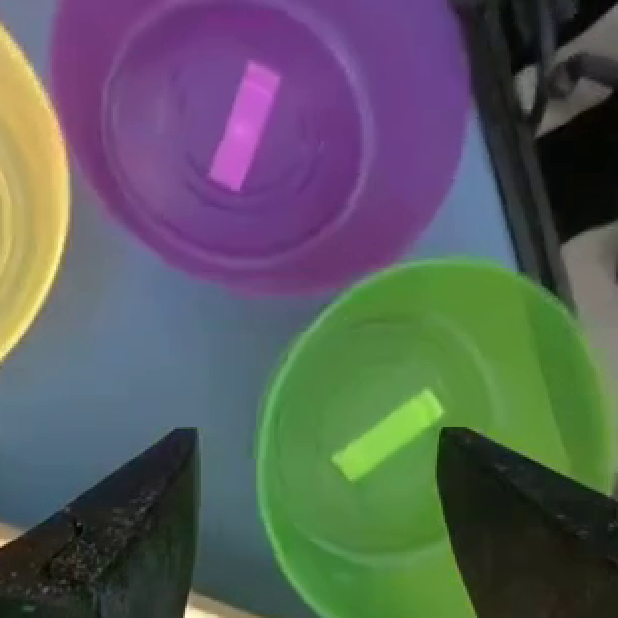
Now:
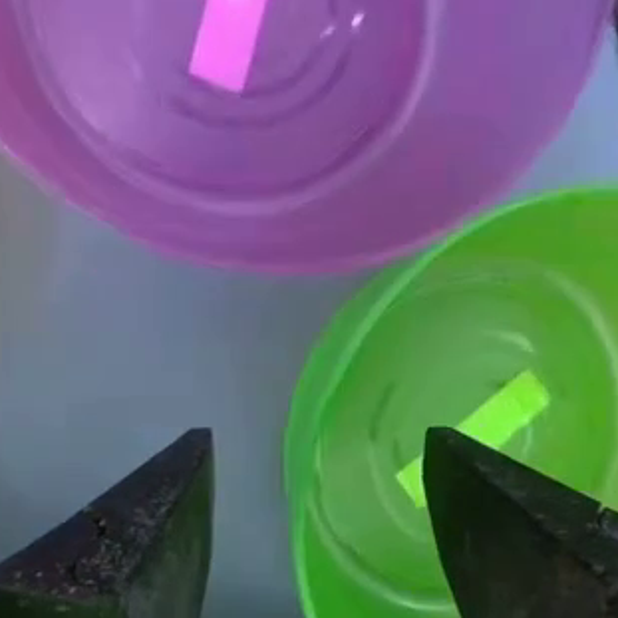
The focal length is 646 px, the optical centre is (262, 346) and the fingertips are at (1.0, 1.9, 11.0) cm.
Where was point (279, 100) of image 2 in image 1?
[266, 197]
